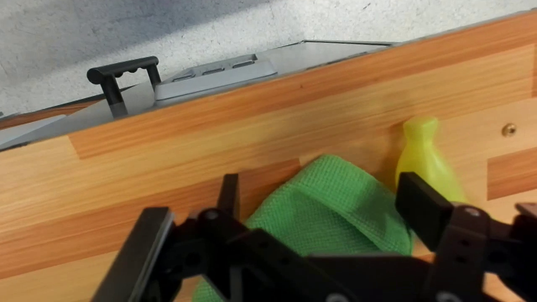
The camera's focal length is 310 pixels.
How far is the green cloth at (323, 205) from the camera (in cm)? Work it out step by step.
True span ≈ 6.9 cm
Edges: (260, 206), (394, 204)
Span in pixels = √((394 - 260)² + (206 - 204)²) = 134 px
Distance from the camera = focal length · true span / span in pixels = 310 · 6.9 / 134 = 16.0 cm
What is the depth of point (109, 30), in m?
0.659
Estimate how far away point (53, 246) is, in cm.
18.3
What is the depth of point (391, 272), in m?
0.086
